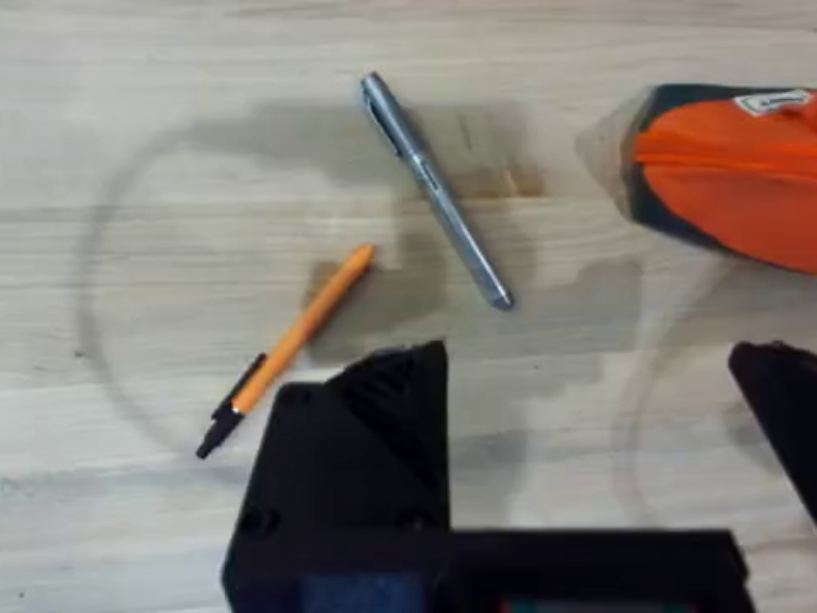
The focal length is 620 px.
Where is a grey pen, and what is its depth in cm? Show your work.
Pixel: (434, 189)
Edge pixels: (365, 77), (510, 308)
Apparent size = √((510 - 365)² + (308 - 77)²) = 273 px
Real size ≈ 14.3 cm
Depth = focal length · real size / apparent size = 620 · 14.3 / 273 = 32.5 cm
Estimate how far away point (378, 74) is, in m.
0.313
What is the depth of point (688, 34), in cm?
34.2
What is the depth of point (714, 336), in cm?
37.8
